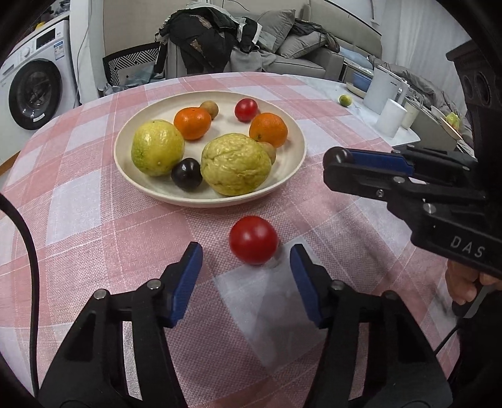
Of the two, the cream plate near (291, 153) and the small red tomato near (253, 240), which one is farther back? -> the cream plate
Of the two, the yellow-green fruit near (236, 164) and the pink checked cloth, which one is farther back? -> the yellow-green fruit
Estimate the small red tomato near (253, 240)'s real width, not how big it looks in the image. Give it in cm. -> 3.0 centimeters
